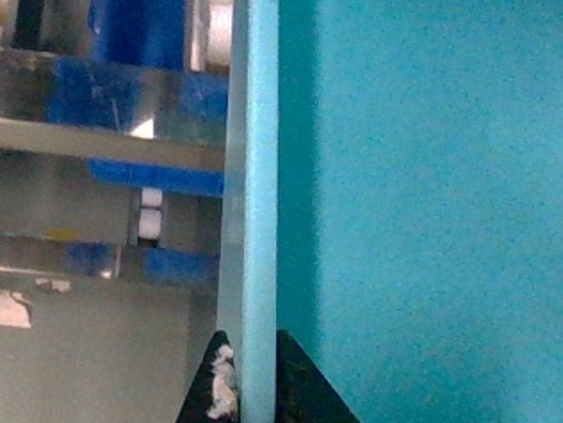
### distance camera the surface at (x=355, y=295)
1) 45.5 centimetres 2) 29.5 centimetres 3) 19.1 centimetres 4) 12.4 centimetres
3) 19.1 centimetres

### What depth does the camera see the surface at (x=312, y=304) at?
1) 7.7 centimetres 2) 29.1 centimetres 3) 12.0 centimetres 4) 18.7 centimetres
4) 18.7 centimetres

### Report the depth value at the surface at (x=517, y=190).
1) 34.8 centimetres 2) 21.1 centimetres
2) 21.1 centimetres

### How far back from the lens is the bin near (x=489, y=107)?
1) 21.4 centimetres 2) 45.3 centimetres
1) 21.4 centimetres

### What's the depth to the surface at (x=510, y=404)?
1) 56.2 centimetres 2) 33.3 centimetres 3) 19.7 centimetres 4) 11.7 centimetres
3) 19.7 centimetres

